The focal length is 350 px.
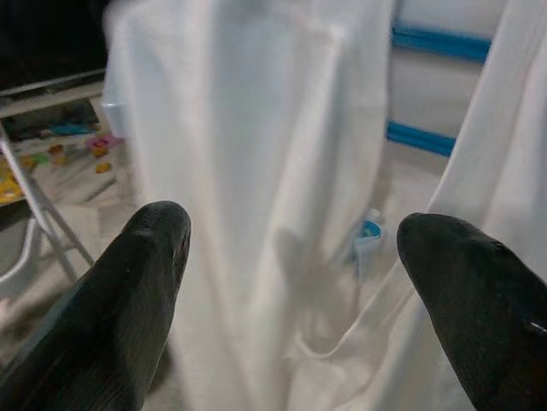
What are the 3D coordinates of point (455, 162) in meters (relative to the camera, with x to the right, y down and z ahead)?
(0.074, -0.018, 0.143)

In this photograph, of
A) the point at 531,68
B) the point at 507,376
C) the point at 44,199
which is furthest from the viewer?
the point at 44,199

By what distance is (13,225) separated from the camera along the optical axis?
78.9 centimetres

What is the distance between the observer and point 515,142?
0.441 feet

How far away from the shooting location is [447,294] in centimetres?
8.1

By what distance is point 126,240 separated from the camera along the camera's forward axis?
0.08m

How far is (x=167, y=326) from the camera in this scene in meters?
0.08

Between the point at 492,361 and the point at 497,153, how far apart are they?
0.325 feet

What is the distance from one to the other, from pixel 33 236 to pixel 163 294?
0.86 metres

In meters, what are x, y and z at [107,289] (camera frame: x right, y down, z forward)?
(-0.030, 0.015, 0.061)

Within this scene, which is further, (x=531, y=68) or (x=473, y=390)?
(x=531, y=68)

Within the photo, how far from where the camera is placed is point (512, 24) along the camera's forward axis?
13.9 cm

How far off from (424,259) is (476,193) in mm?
72

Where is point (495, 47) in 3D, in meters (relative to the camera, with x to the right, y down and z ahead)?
(0.083, -0.060, 0.132)

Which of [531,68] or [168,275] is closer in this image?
[168,275]

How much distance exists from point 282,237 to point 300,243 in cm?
1.2

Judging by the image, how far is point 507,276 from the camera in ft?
0.22

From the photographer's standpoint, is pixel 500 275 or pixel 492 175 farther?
pixel 492 175

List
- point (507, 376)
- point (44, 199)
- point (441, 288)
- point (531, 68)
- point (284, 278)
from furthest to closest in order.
point (44, 199)
point (284, 278)
point (531, 68)
point (441, 288)
point (507, 376)

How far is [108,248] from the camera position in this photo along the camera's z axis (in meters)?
0.08

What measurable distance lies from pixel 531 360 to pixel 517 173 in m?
0.10

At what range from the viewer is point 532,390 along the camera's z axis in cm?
6.1
